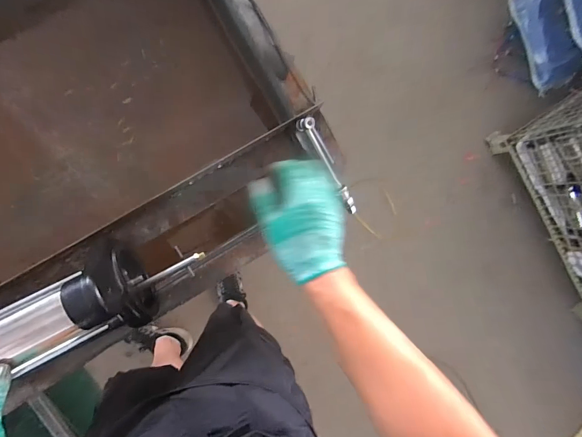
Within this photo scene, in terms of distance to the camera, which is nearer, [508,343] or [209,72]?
[209,72]

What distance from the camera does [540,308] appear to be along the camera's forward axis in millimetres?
1617

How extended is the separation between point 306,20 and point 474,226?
123.8cm

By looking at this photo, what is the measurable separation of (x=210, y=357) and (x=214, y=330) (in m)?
0.112

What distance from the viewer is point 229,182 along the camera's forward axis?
20.08 inches

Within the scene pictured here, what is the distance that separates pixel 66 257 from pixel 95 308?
188 mm

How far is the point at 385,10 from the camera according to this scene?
128.8 cm

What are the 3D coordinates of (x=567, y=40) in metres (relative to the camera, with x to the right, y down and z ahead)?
(1.014, -0.655, 1.249)

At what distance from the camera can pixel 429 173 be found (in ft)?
5.384

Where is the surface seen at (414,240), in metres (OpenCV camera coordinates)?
(0.667, 0.117, 1.810)

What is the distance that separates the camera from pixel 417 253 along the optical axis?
1841 mm

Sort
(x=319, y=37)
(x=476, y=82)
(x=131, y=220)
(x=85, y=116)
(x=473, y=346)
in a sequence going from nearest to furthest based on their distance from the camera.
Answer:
(x=131, y=220) → (x=85, y=116) → (x=319, y=37) → (x=476, y=82) → (x=473, y=346)

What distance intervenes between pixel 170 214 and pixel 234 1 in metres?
0.339

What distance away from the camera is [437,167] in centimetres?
161.6

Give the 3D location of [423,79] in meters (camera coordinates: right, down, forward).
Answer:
(0.571, -0.603, 1.449)

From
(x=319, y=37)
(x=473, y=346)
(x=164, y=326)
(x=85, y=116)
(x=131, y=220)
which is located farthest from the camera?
(x=473, y=346)

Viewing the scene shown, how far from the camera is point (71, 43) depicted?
1.934ft

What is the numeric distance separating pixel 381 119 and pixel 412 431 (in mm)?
1371

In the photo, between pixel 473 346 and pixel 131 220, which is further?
pixel 473 346

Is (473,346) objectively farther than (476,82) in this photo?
Yes

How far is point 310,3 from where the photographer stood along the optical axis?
4.127ft

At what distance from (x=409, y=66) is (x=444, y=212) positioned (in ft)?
2.426

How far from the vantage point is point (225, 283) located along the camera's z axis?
1173mm
